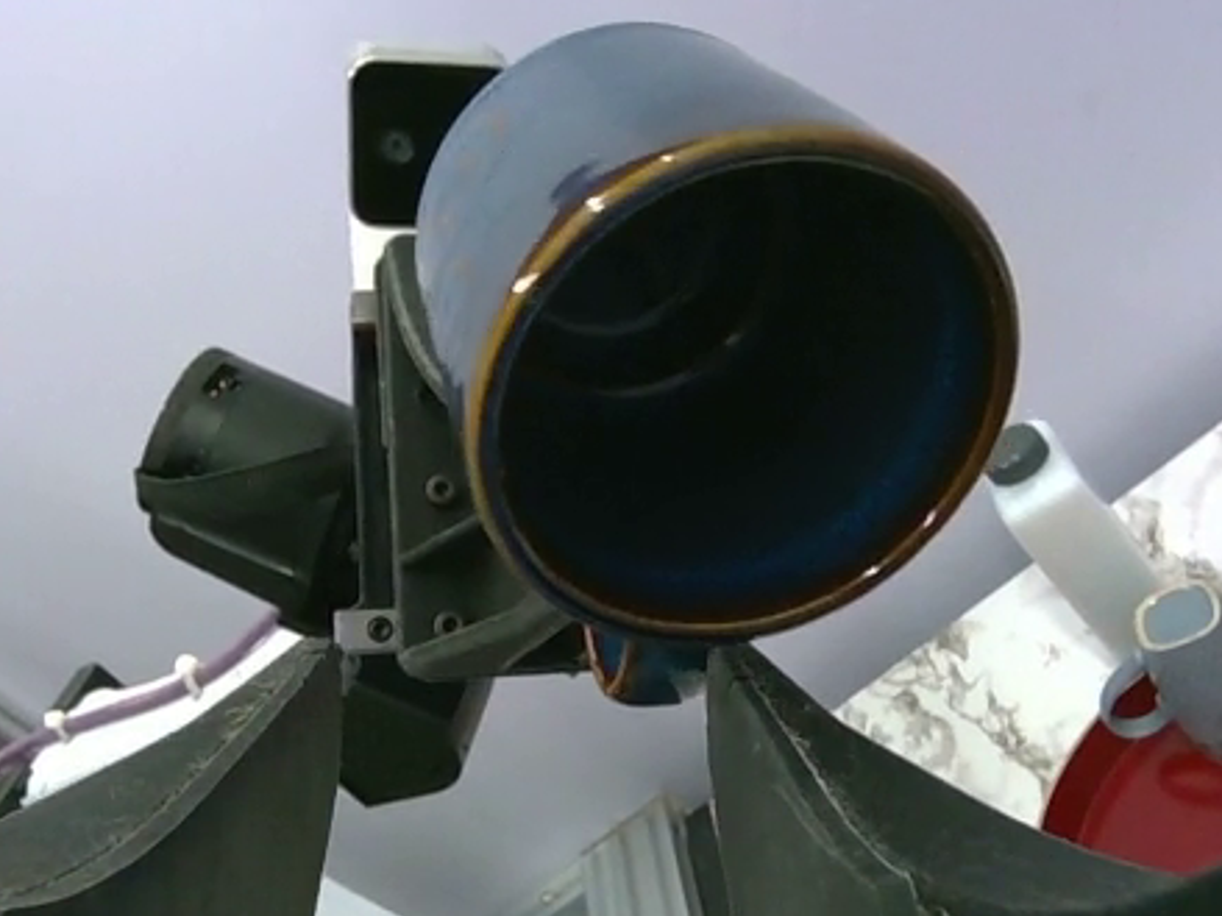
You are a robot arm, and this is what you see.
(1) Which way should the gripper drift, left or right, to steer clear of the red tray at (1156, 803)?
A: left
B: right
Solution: A
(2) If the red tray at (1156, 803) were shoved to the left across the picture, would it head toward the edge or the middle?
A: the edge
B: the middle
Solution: B
